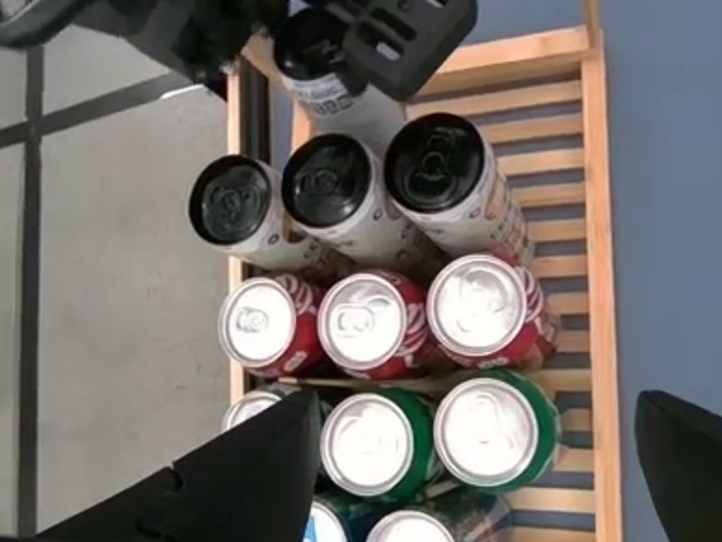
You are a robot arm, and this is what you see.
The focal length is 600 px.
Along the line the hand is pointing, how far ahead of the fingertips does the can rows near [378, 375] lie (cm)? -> Roughly 21.2 cm.
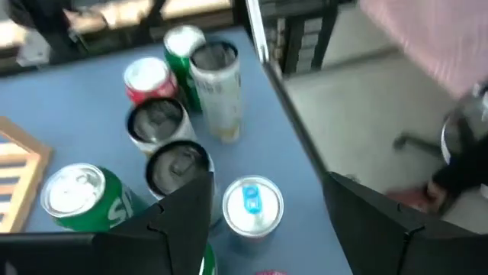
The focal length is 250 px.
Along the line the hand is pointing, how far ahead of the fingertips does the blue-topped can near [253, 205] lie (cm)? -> Roughly 8.3 cm.
